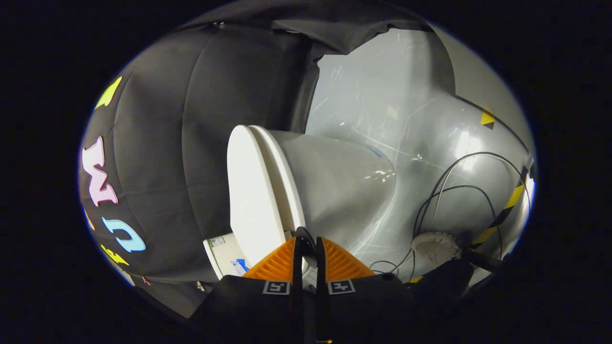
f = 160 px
From the camera's point of view, is pixel (188, 220) or pixel (221, 122) farther away?
Pixel (188, 220)

Camera-to-pixel (222, 189) range? [cm]
About 71.4 centimetres

From this vantage point, how far off is the glossy grey scratched floor near (383, 95)? [cm]
About 43.3 centimetres

does pixel (331, 266) sit closer to the lens than pixel (315, 75) does
Yes or no?
Yes

